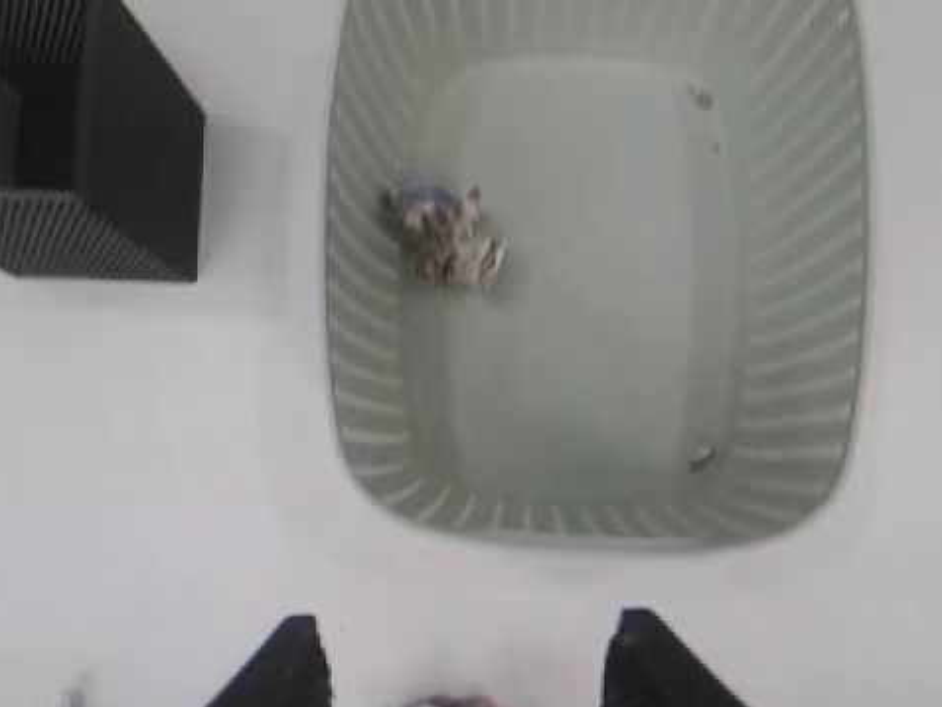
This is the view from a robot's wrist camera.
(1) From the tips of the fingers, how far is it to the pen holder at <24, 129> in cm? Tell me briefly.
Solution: From the fingertips, the distance to the pen holder at <24, 129> comes to 34 centimetres.
